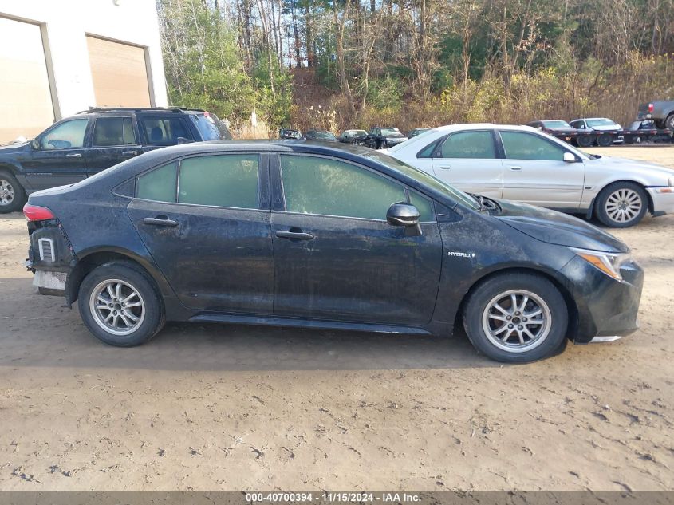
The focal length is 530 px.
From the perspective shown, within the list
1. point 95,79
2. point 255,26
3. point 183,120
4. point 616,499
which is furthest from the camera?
point 255,26

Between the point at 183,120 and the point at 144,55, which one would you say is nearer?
the point at 183,120

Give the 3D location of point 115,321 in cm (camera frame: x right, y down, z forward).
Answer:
(-184, 58, 437)

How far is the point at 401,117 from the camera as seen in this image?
3872cm

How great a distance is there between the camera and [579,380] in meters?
3.70

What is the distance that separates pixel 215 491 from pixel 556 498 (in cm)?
169

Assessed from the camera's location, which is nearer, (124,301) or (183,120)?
(124,301)

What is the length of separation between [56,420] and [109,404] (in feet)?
1.05

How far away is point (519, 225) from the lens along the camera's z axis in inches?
154

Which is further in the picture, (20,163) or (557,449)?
(20,163)

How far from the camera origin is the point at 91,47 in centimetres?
1875

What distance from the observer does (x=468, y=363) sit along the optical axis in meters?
3.98

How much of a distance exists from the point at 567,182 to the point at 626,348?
4.54m

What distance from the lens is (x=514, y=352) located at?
3.93 m

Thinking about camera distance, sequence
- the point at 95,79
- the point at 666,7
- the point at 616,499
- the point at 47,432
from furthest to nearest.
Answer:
the point at 666,7, the point at 95,79, the point at 47,432, the point at 616,499

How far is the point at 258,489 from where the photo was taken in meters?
2.67

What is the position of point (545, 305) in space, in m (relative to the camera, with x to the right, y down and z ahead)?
(1.52, 0.38, 3.83)

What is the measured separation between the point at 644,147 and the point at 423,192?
90.9 ft

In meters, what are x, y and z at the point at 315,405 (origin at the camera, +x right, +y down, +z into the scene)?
(-0.14, 1.00, 3.44)

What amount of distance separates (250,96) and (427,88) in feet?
43.3

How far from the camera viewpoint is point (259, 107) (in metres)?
39.5

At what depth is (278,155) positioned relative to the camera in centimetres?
419

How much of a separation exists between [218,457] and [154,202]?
2207mm
